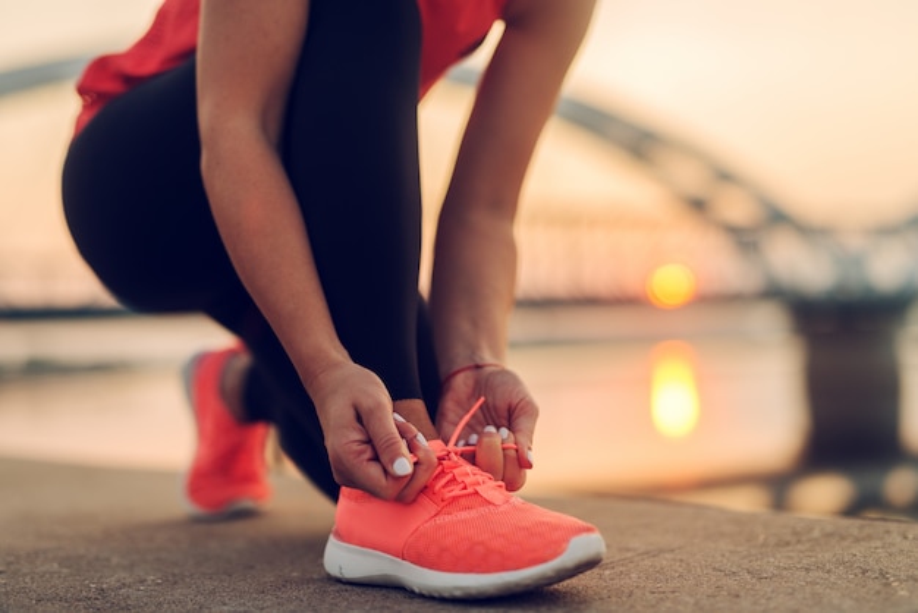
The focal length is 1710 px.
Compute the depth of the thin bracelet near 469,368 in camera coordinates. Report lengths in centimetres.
166.6cm or so.
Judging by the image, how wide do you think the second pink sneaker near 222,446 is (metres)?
Roughly 0.087m.
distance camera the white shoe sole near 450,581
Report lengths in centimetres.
Close to 143.6cm.
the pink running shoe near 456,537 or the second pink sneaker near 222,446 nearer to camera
The pink running shoe is closer.
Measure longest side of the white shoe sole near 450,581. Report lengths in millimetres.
I'd guess 228mm.
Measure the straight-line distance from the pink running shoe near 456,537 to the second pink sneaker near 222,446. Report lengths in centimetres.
Around 68.9cm, point to point.
